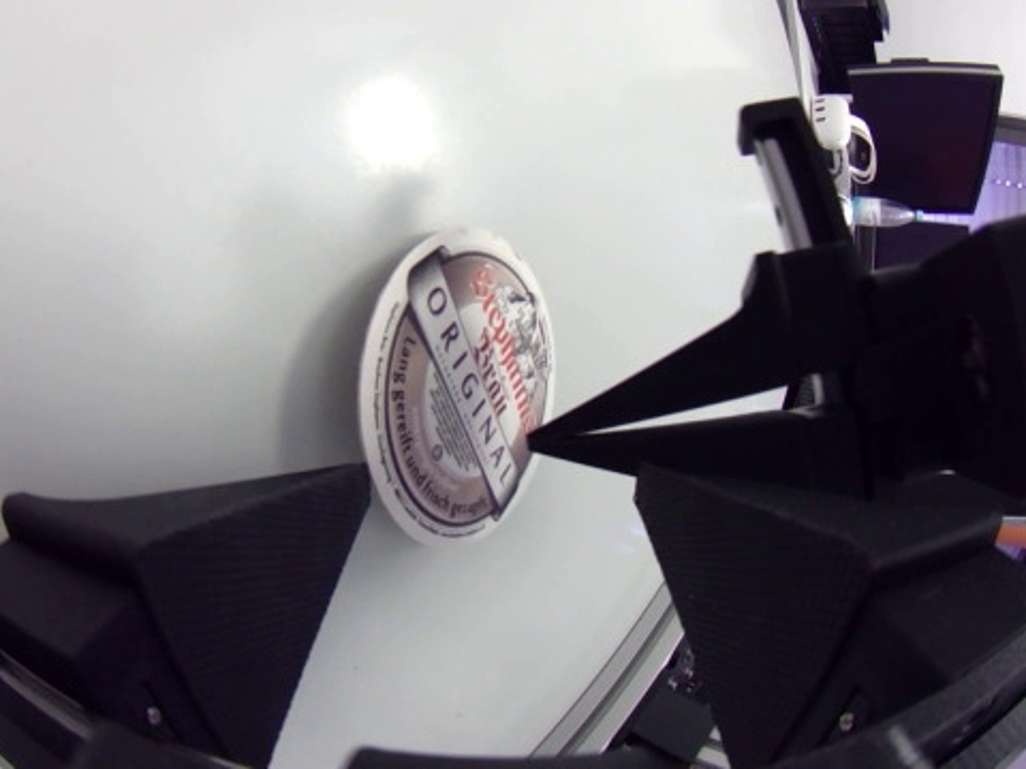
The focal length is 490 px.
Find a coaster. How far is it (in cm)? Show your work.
Position in the image: (458, 385)
Edges: (456, 231), (456, 539)
Size in pixels = 539 − 231 = 308 px
True size ≈ 9.2 cm
Depth = focal length × true size / size in pixels = 490 × 9.2 / 308 = 14.6 cm
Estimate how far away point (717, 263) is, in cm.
33.6
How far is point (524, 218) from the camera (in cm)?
17.4
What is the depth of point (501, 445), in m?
0.159
